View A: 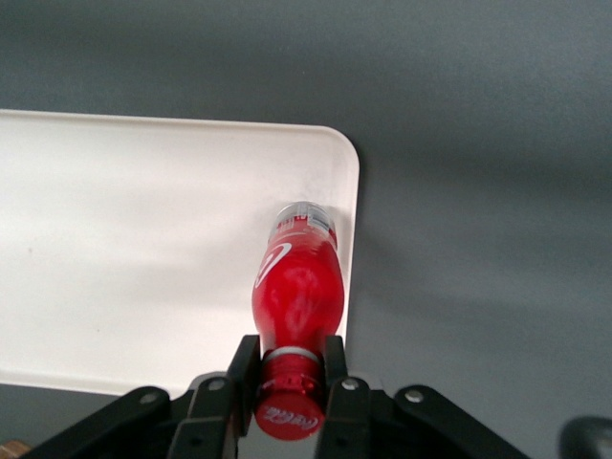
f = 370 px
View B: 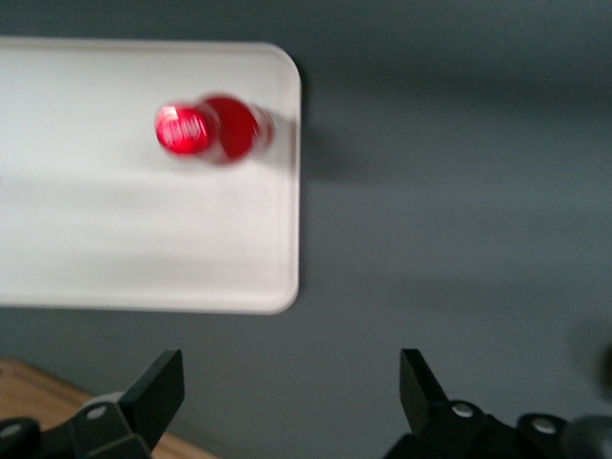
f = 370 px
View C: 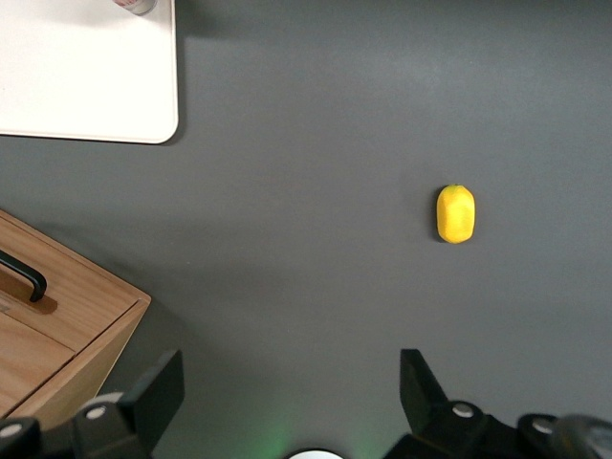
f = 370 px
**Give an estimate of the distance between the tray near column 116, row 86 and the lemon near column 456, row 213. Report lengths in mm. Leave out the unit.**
488

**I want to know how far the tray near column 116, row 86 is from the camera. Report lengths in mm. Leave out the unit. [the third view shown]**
494

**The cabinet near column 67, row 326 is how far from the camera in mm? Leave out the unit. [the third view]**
435

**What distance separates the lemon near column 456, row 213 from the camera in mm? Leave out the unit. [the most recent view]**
487

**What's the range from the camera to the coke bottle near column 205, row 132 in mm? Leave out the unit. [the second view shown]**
199

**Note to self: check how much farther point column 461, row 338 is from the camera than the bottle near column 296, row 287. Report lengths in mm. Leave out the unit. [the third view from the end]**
163

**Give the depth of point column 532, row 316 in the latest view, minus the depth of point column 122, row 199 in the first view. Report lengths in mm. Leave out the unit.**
237

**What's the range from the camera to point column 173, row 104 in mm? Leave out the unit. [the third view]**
496

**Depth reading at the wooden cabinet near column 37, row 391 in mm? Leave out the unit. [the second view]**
416

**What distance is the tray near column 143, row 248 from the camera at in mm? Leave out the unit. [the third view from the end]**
344

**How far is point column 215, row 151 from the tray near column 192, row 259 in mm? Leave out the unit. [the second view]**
204

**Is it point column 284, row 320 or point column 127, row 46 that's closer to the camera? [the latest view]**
point column 127, row 46

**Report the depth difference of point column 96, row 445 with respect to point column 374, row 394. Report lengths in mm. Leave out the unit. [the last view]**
-532

